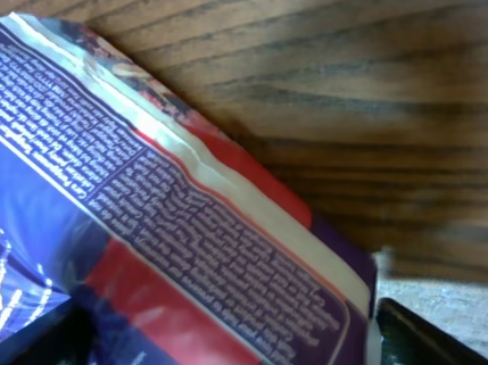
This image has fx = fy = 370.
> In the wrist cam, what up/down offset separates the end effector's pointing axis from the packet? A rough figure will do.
Jog 38 mm up.
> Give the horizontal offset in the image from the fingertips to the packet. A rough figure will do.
Should be 32 mm to the left.
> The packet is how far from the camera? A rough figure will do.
Its depth is about 75 mm.
